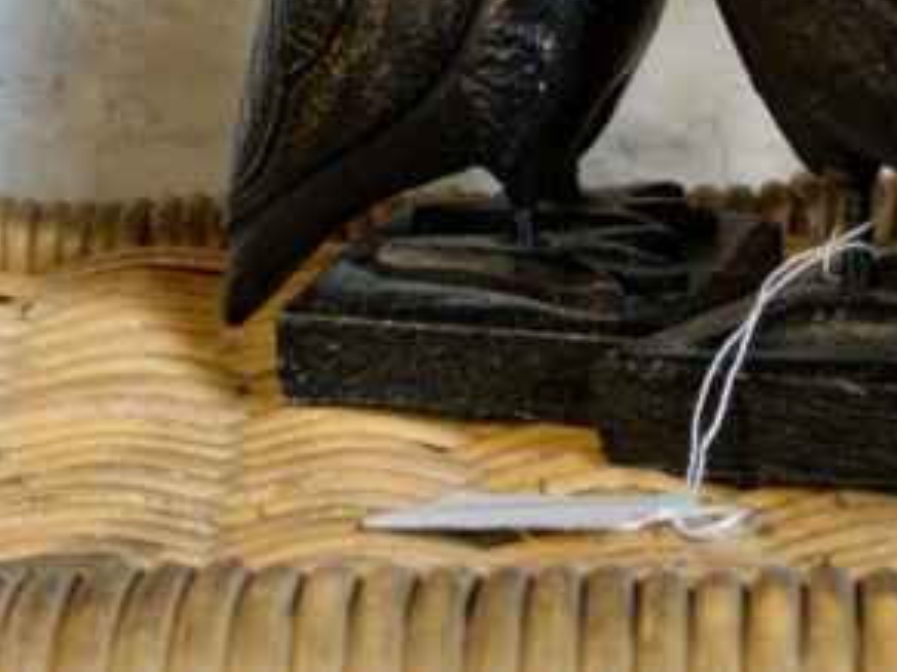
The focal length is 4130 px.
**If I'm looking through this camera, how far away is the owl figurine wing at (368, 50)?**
865 millimetres

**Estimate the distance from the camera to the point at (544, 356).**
848 millimetres

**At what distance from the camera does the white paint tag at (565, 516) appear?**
771 millimetres

